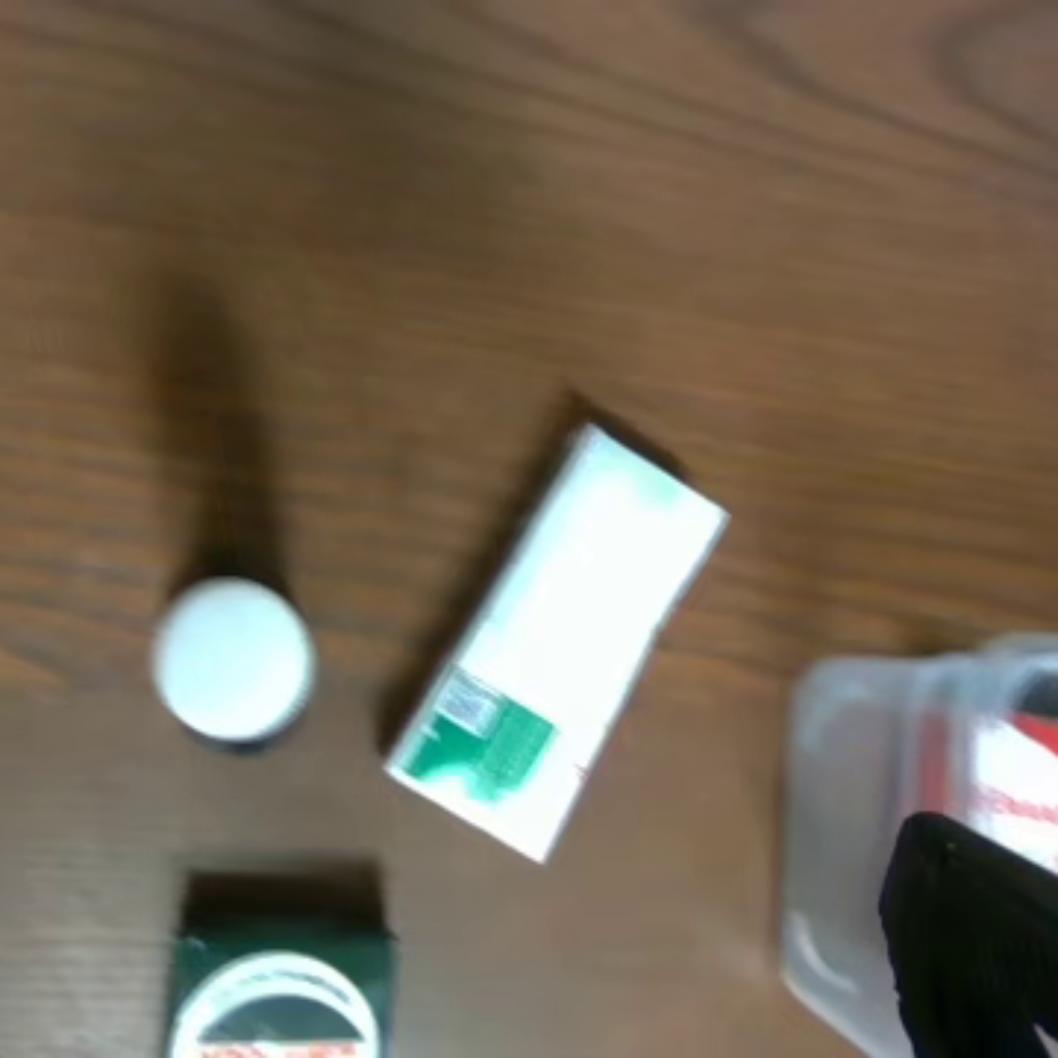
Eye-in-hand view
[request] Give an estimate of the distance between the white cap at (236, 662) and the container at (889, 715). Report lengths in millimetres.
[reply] 187 millimetres.
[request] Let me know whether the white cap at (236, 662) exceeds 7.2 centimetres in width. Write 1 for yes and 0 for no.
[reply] 0
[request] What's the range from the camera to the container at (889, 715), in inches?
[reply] 10.3 inches.
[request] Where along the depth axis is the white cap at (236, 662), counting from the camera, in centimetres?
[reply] 17.8 centimetres.
